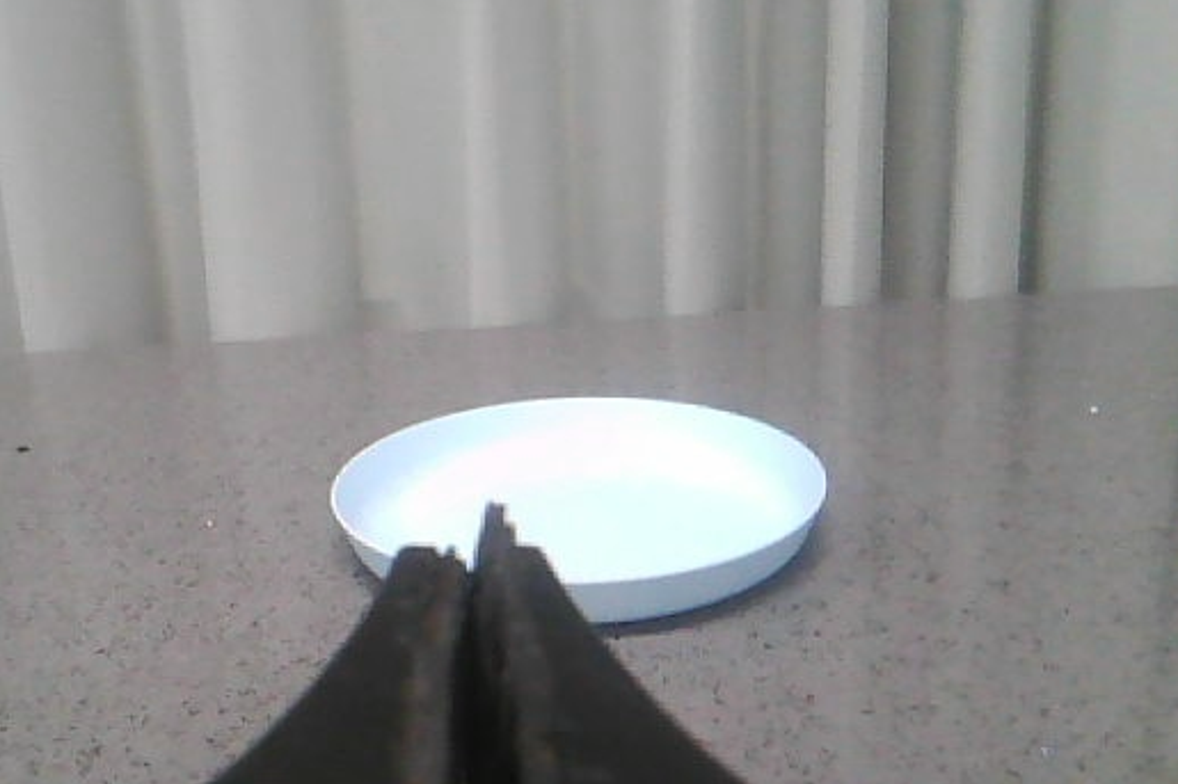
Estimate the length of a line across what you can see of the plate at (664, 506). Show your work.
True span ~ 17.5 cm
Edges: (332, 509), (820, 509)
Span in pixels = 820 - 332 = 488 px
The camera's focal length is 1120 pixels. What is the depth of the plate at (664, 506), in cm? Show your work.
Depth = focal length * true span / span in pixels = 1120 * 17.5 / 488 = 40.2 cm
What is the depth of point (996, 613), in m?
0.347
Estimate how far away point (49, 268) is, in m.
0.751
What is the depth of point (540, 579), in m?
0.112
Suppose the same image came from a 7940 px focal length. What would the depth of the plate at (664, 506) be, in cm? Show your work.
Depth = focal length * true span / span in pixels = 7940 * 17.5 / 488 = 284.7 cm
